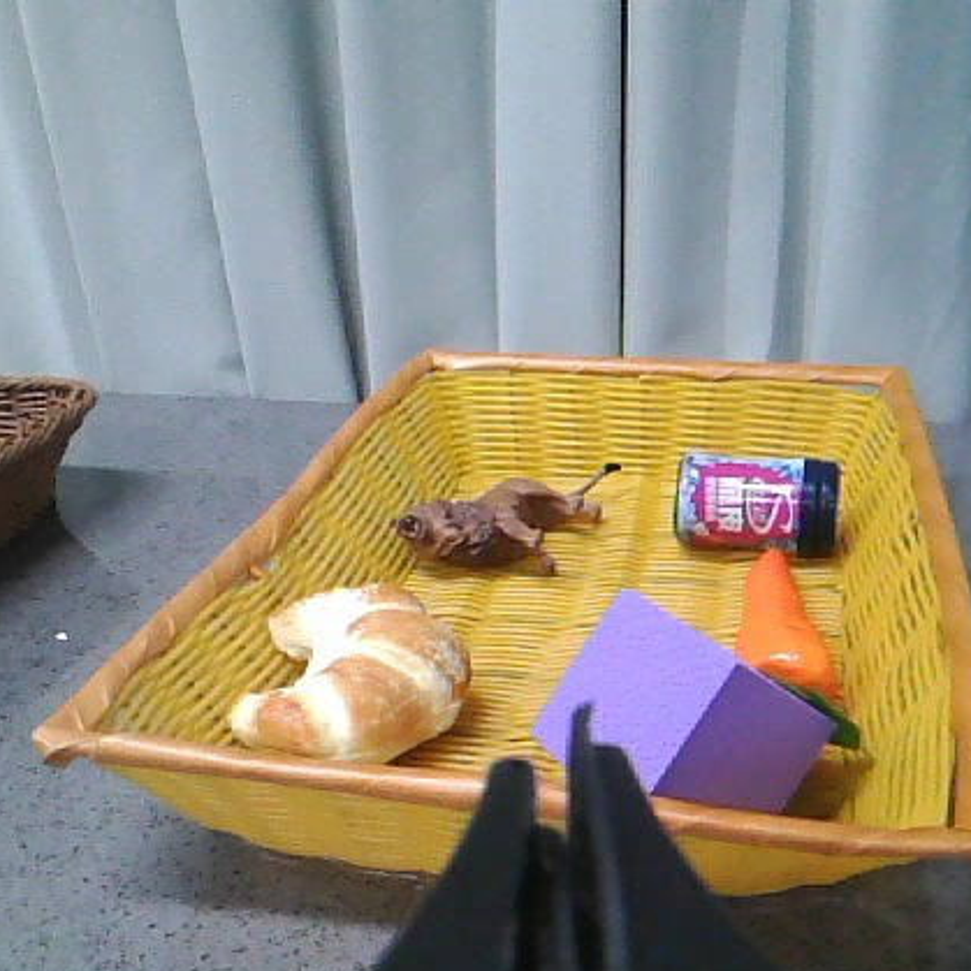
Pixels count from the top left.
the purple block depth value: 34.2 cm.
proximity winner the carrot vs the purple-labelled can: The carrot.
the purple-labelled can width, estimated: 4.3 cm.
the purple-labelled can longest dimension: 7.8 cm.
